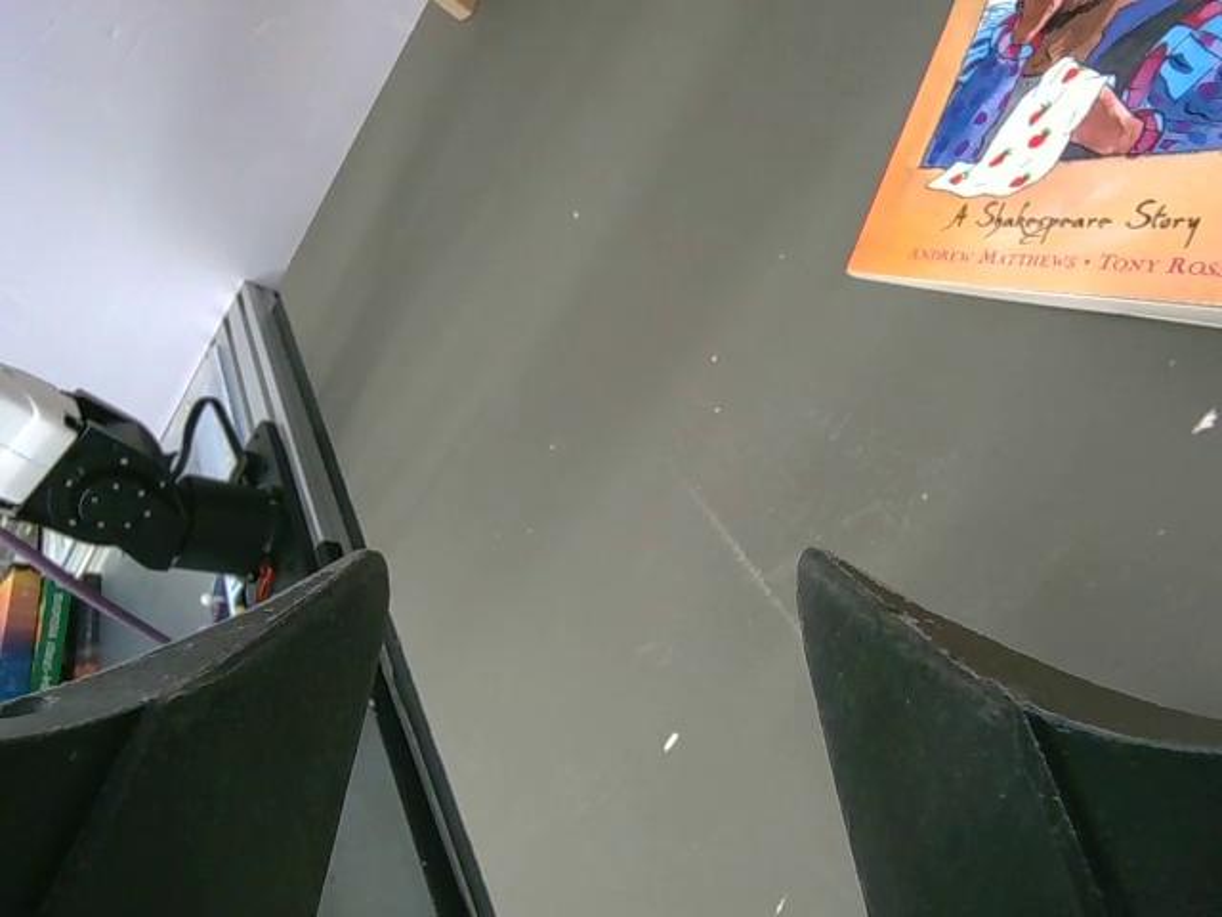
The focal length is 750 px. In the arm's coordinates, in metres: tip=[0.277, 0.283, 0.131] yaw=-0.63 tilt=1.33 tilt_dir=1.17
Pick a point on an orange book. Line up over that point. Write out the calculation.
Orange book: at (1054, 172)
Where the gripper would land: (849, 631)
Gap right in the image: about 0.084 m
Gap up in the image: about 0.118 m
Image right, in the arm's axes = (cos(yaw), sin(yaw)) = (cos(-0.63), sin(-0.63)) = (0.808, -0.589)
Image up, in the arm's axes = (-sin(yaw), cos(yaw)) = (0.589, 0.808)
Move = gap right * image right + gap up * image up = 0.084 * (0.808, -0.589) + 0.118 * (0.589, 0.808) = (0.137, 0.046) m
New position = tip + move = (0.277, 0.283) + (0.137, 0.046) = (0.414, 0.329) m
Length of the move = sqrt(0.137^2 + 0.046^2) = 0.145 m
Lined up already (within 0.02 m)? 0.145 >= 0.02, so no
